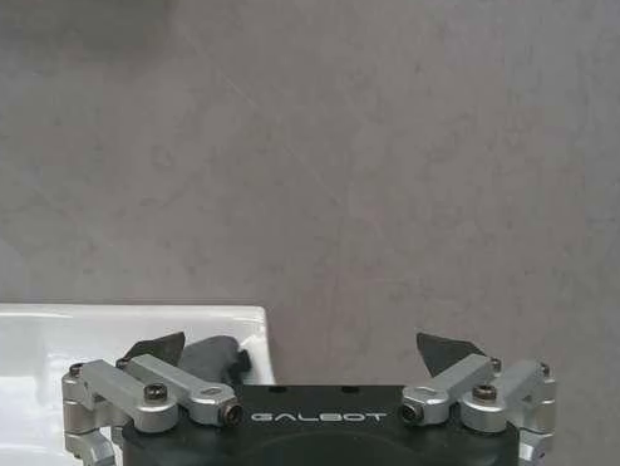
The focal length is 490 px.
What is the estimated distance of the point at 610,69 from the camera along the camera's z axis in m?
0.609

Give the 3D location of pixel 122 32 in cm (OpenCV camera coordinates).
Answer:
(-18.0, -19.3, 45.5)

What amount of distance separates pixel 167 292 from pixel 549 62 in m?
0.515

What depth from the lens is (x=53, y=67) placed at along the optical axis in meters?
0.447

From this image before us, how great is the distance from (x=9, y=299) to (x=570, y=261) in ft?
2.279

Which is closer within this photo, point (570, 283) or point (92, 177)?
point (92, 177)

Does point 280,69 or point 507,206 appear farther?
point 507,206

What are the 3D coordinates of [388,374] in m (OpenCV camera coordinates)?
(0.099, 0.181, 0.633)

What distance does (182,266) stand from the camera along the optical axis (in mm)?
538

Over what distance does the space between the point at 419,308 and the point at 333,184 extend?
0.207m

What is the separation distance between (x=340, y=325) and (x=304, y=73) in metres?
0.299

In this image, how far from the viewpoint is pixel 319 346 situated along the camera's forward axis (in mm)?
601

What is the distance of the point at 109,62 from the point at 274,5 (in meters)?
0.171

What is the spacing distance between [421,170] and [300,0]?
23.1 cm

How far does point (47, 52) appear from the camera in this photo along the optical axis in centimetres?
44.2

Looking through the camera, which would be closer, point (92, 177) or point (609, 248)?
point (92, 177)

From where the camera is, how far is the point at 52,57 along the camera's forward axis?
0.444m

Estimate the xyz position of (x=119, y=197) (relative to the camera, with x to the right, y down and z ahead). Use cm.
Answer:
(-20.0, -3.7, 50.0)

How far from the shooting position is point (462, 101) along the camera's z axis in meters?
0.569

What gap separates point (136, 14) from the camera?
1.488ft

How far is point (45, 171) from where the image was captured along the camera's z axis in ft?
1.552
